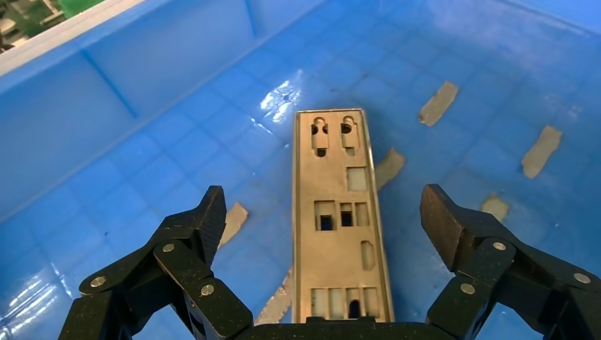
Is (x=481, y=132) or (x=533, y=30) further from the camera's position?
(x=533, y=30)

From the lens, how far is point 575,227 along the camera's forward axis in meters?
0.176

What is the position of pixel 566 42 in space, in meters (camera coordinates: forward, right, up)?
(0.255, 0.222, 0.110)

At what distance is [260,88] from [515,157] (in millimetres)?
193

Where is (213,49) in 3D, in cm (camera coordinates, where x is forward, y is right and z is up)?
(25.3, -7.2, 10.2)

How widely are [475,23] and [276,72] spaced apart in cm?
18.6

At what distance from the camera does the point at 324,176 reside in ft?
0.606

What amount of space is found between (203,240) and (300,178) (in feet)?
0.257

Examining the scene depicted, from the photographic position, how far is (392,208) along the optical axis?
19.2 centimetres

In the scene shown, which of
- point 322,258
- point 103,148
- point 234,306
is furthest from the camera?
point 103,148

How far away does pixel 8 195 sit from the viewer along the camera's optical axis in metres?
0.209

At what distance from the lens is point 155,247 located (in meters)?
0.108

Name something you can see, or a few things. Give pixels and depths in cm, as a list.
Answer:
- blue tray (106,86): 21.2 cm

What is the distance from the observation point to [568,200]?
0.605ft

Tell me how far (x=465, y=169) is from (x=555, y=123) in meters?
0.079

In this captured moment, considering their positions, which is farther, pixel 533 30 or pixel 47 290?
pixel 533 30

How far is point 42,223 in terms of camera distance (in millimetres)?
210

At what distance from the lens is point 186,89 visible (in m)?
0.257
